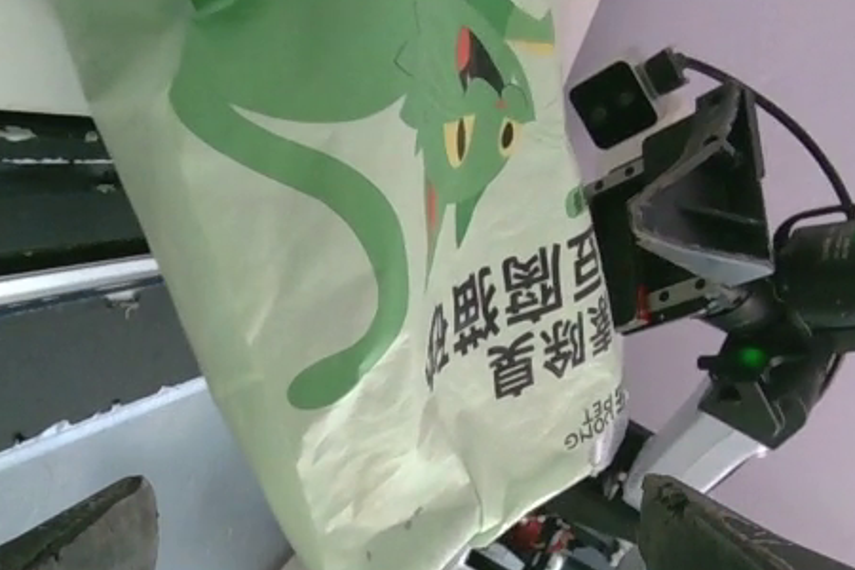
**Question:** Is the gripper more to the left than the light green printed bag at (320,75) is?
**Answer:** No

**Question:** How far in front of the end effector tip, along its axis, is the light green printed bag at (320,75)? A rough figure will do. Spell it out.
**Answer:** Eleven centimetres

